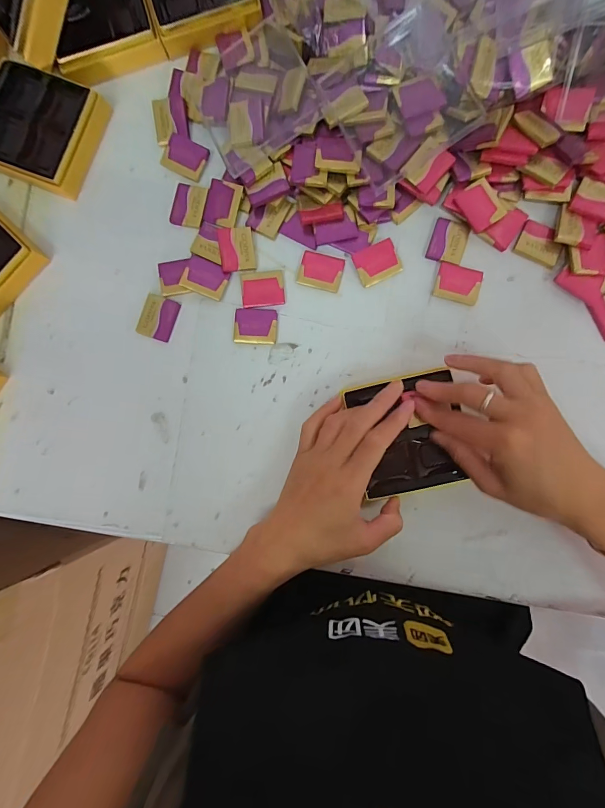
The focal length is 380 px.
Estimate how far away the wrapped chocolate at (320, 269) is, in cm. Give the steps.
Endpoints: (299, 266), (341, 278)
Actual size ≈ 4.1 cm
Apparent size = √((341 - 299)² + (278 - 266)²) = 44 px
Distance = focal length × actual size / apparent size = 380 × 4.1 / 44 = 35.4 cm
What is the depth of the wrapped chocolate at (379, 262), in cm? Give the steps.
Endpoints: (357, 272), (397, 254)
Actual size ≈ 4.1 cm
Apparent size = √((397 - 357)² + (272 - 254)²) = 44 px
Distance = focal length × actual size / apparent size = 380 × 4.1 / 44 = 35.4 cm
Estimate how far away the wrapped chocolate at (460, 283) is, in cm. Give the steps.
Endpoints: (436, 278), (480, 290)
Actual size ≈ 4.2 cm
Apparent size = √((480 - 436)² + (290 - 278)²) = 46 px
Distance = focal length × actual size / apparent size = 380 × 4.2 / 46 = 34.7 cm
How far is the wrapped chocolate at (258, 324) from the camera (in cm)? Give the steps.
Endpoints: (233, 326), (277, 326)
Actual size ≈ 4.1 cm
Apparent size = 277 - 233 = 44 px
Distance = focal length × actual size / apparent size = 380 × 4.1 / 44 = 35.4 cm
